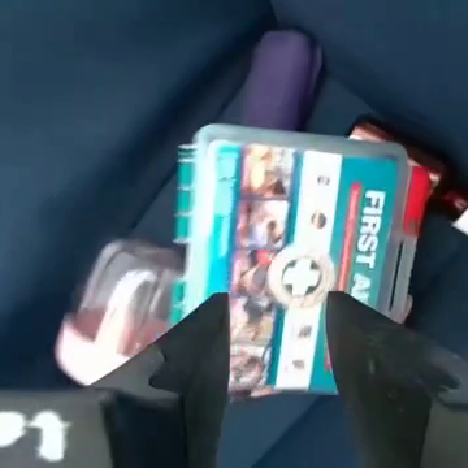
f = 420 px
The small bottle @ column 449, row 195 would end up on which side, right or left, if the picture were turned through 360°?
right
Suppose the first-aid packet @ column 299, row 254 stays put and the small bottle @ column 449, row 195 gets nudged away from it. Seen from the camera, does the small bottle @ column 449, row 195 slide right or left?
right
